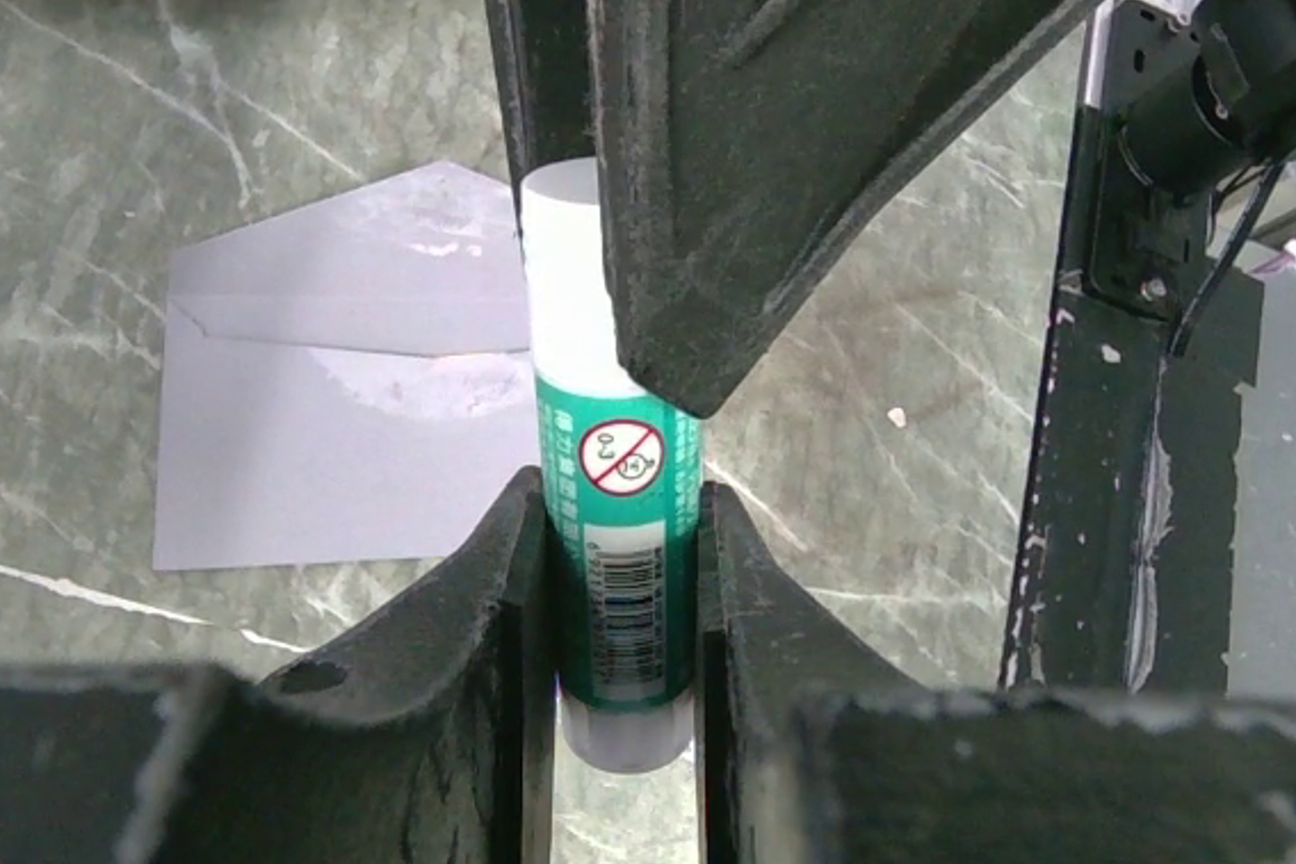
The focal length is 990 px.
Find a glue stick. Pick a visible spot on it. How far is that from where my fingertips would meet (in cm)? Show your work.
Where the fingertips would meet: at (639, 496), depth ≈ 14.9 cm
Glue stick: at (619, 441), depth ≈ 11.2 cm
Forward = object depth − fingertip depth = 11.2 − 14.9 = -3.7 cm
Right of the fingertips ≈ -0.1 cm
Down from the fingertips ≈ -1.1 cm
Total distance = √(forward² + right² + down²) = √((-3.7)² + (-0.1)² + (-1.1)²) = 3.9 cm
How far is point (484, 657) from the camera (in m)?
0.084
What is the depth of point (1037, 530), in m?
0.474
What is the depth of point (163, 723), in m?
0.033
